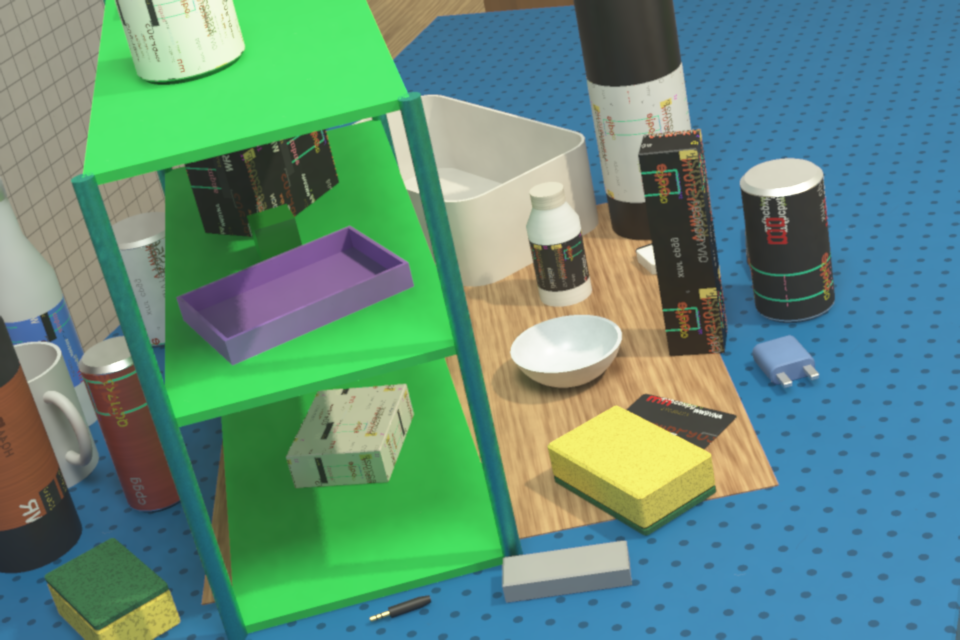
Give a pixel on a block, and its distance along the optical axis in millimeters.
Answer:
[274, 231], 1150 millimeters

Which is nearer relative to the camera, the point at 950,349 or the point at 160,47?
the point at 160,47

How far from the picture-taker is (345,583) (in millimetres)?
1083

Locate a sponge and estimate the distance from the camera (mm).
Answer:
[632, 469], 1089 mm

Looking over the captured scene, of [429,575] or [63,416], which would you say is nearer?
[429,575]

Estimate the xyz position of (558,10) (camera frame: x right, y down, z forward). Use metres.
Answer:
(0.108, -0.425, 2.156)

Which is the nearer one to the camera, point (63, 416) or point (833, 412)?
point (833, 412)

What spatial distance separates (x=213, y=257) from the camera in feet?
3.919

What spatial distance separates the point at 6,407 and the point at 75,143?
68.4cm

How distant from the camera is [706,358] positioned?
126.7 cm

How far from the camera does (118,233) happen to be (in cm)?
145.3

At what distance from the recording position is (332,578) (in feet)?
3.579

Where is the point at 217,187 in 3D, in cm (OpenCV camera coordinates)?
(-20.2, -10.2, 120.5)

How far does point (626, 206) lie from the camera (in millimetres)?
1467

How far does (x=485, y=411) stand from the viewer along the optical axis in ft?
3.333

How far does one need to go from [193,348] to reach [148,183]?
868 mm

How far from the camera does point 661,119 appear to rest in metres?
1.420

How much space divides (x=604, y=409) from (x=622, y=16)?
366 millimetres

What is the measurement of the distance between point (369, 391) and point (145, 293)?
0.307 m
